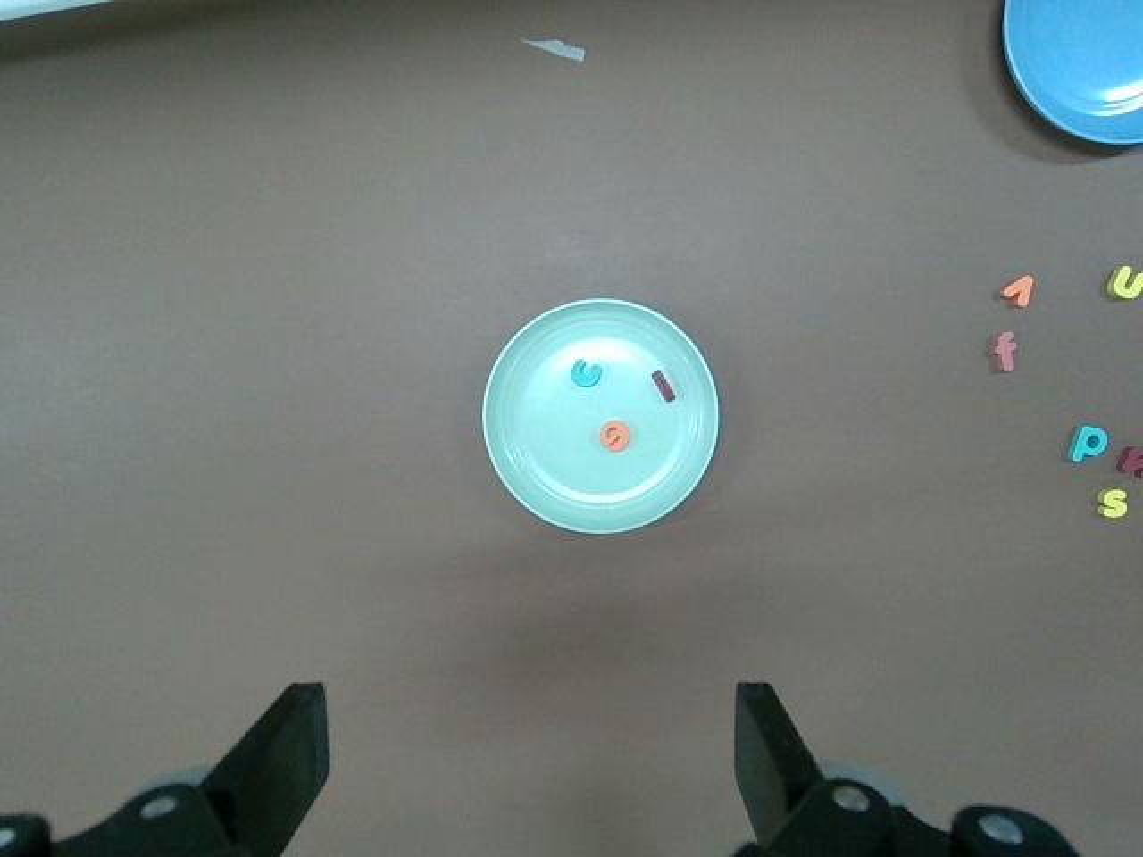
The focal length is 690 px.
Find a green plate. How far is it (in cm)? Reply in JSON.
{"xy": [593, 365], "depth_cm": 59.3}
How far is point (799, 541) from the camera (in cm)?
60.8
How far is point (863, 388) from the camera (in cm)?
59.5
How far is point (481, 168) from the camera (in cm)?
58.9
